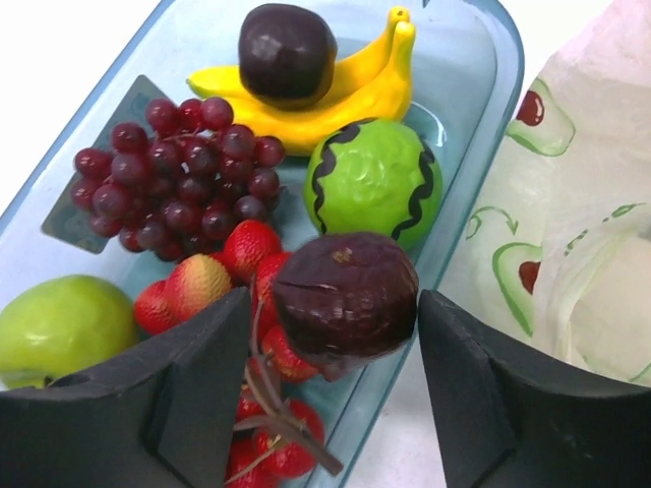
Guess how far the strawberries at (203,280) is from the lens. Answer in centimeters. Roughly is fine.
The depth is 24 cm.
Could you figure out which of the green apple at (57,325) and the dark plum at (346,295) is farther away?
The green apple.
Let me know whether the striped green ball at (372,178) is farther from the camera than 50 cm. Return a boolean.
False
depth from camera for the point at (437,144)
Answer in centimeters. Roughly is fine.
About 31 cm.
